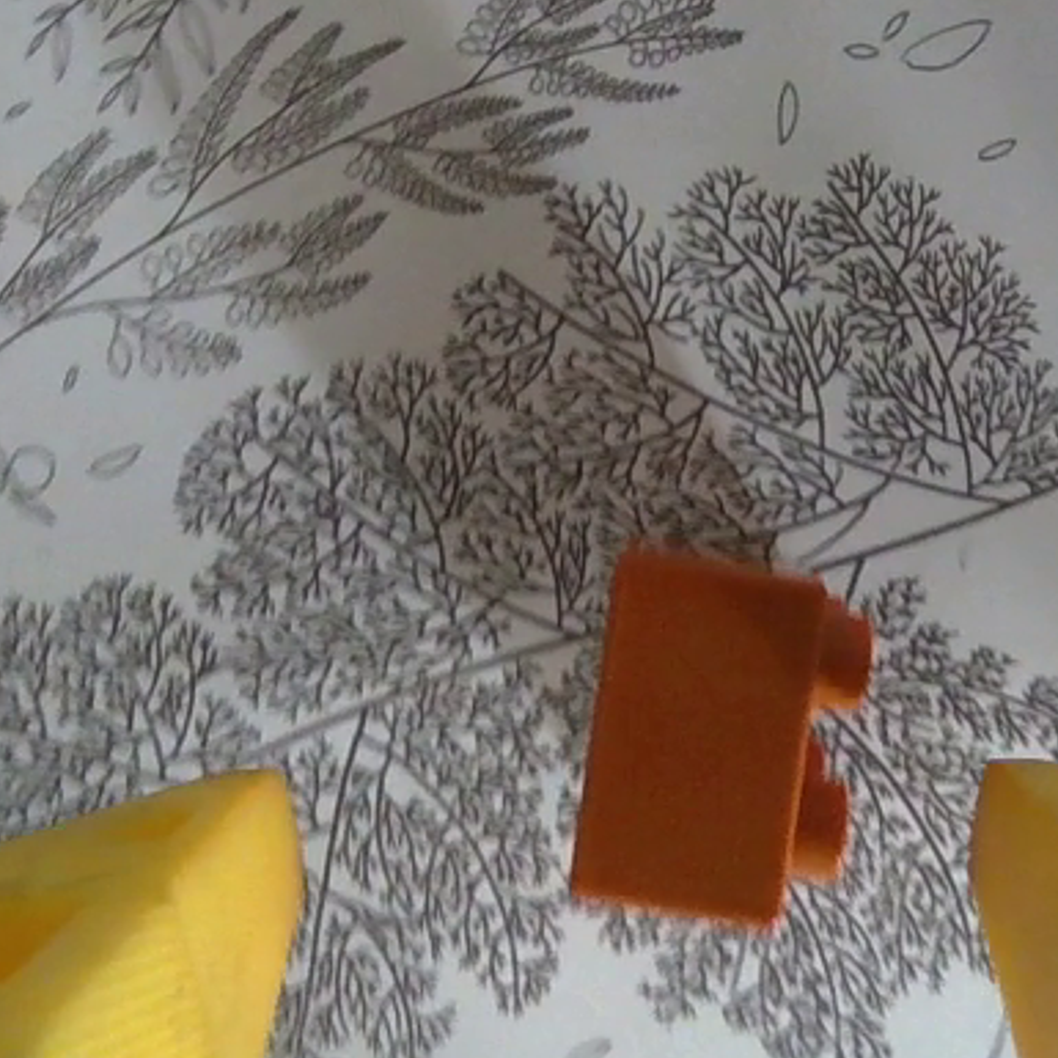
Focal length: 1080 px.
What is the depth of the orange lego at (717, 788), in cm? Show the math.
Physical size ≈ 3.1 cm
Opposite edges: (699, 918), (750, 567)
Apparent size = √((750 - 699)² + (918 - 567)²) = 355 px
Distance = focal length × physical size / apparent size = 1080 × 3.1 / 355 = 9.4 cm
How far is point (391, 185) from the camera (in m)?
0.132
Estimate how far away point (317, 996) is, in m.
0.127
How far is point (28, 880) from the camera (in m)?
0.071
